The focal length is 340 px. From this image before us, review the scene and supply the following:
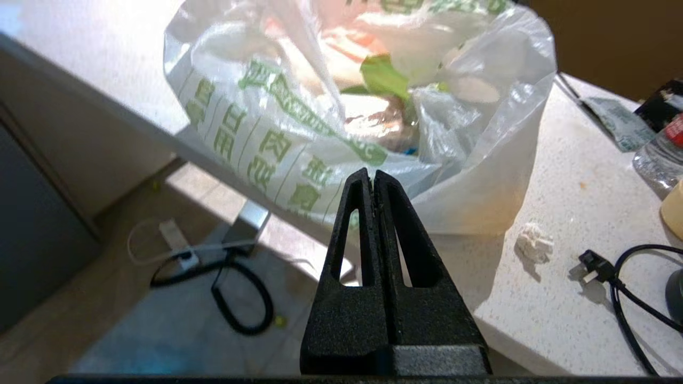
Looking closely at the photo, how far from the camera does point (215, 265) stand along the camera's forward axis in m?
1.18

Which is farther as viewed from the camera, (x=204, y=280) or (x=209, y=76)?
(x=204, y=280)

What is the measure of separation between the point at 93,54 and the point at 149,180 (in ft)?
3.10

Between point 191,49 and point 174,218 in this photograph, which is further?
point 174,218

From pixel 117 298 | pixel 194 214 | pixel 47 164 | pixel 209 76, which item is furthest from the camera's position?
pixel 194 214

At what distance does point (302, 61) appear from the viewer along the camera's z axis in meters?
0.43

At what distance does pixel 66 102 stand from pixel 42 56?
18.45 inches

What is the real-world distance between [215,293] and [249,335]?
17.8 centimetres

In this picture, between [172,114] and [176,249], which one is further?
[176,249]

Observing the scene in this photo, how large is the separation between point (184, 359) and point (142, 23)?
897 mm

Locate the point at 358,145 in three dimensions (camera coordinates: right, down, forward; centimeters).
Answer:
(1.3, -4.8, 34.2)

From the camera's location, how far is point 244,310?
1.12m

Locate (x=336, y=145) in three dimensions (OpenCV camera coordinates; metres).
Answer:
(-0.008, -0.045, 0.327)

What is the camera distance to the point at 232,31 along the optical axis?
0.37 metres

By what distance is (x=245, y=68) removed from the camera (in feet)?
1.17

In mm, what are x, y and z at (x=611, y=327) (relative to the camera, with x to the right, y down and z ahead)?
(286, 145, 368)

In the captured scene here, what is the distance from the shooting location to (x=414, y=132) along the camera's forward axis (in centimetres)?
43.1

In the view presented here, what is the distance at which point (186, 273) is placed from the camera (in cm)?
114.6

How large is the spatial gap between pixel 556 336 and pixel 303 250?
3.363ft

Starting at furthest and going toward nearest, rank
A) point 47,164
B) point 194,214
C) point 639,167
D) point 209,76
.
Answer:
point 194,214, point 47,164, point 639,167, point 209,76

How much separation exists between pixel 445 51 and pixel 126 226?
1247 mm

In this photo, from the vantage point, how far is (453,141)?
34.8cm

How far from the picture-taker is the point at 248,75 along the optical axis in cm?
34.3
